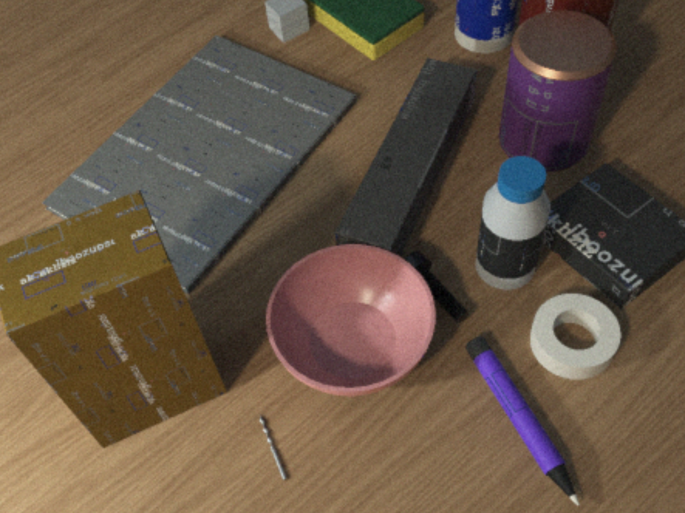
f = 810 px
Q: How much further from the lens than the surface at (70, 308) is the book at (209, 152)?
A: 10.6 inches
Q: Estimate the distance between the camera and the box at (410, 158).
A: 25.2 inches
Q: From the camera's point of view, which is nearer: the surface at (152, 308) or the can at (555, 87)?
A: the surface at (152, 308)
Q: At what distance from the camera does the surface at (500, 263) appear?
A: 23.1 inches
Q: Compute the depth of the surface at (248, 56) in camera coordinates.
A: 30.0 inches
